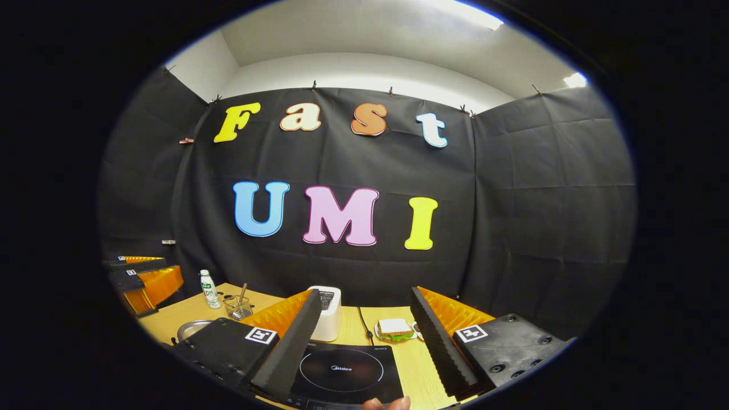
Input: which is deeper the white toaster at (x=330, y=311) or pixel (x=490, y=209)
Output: pixel (x=490, y=209)
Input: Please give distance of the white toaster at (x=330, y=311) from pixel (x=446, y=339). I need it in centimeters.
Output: ~50.0 cm
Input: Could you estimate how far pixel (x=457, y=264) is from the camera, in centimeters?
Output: ~94.7 cm
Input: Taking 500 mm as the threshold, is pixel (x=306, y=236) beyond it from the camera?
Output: yes
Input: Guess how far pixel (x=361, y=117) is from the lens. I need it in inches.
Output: ~39.4 in
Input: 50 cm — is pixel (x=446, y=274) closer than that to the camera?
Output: no
